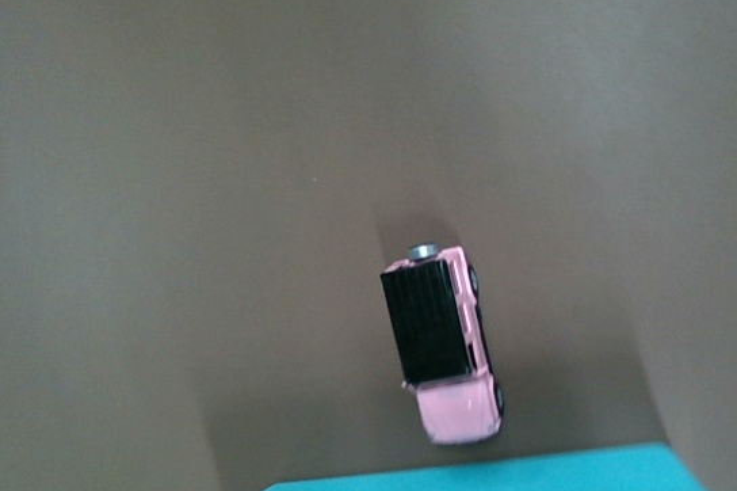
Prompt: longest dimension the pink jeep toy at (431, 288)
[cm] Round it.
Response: approx. 13 centimeters

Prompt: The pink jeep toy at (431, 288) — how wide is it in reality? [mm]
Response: approx. 55 millimeters

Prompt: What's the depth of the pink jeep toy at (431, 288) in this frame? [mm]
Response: approx. 313 millimeters

